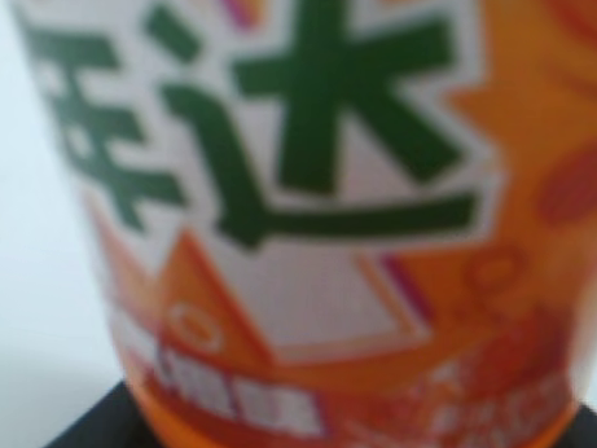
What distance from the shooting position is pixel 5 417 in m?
0.171

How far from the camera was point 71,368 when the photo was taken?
18.3 centimetres

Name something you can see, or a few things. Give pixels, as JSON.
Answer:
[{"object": "label", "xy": [332, 170]}]

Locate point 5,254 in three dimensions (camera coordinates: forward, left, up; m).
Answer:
(0.210, 0.094, -0.010)

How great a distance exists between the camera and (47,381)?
179 mm

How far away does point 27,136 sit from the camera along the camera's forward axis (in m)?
0.253

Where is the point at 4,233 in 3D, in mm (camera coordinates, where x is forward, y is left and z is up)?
(216, 97, -3)

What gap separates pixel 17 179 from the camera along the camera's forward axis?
23.5cm

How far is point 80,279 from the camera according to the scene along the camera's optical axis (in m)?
0.205

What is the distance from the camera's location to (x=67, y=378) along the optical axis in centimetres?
18.0

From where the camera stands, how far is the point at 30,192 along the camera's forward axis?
23.1 cm
